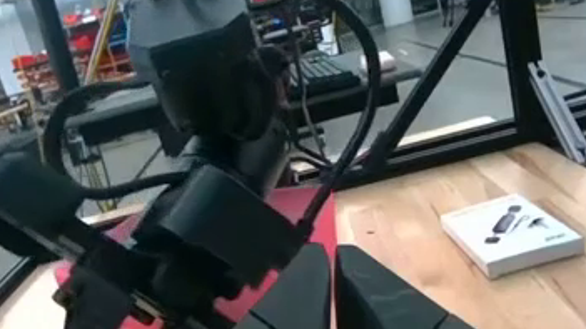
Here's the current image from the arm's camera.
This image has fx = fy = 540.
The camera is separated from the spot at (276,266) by 228 millimetres.
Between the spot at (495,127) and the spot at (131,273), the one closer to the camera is the spot at (131,273).
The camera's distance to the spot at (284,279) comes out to 86 millimetres.
